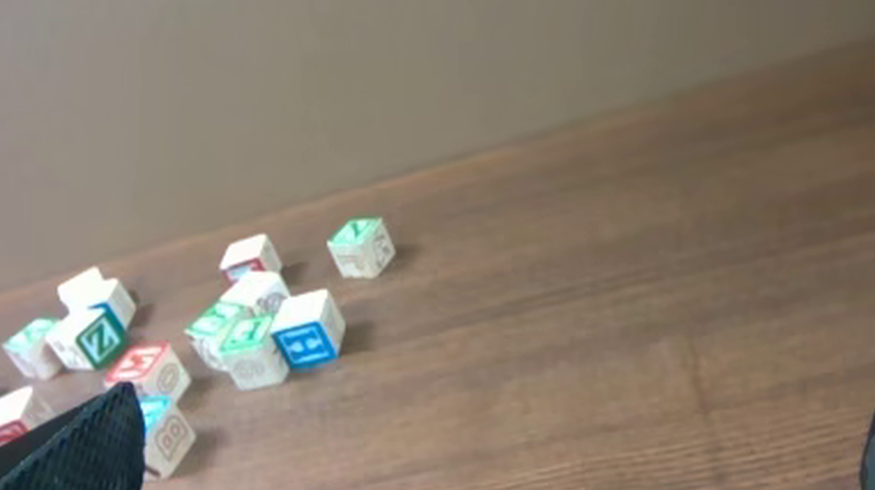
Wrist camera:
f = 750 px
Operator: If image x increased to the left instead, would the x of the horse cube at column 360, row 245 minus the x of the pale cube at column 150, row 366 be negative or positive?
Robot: Negative
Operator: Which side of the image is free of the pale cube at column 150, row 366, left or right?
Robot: Right
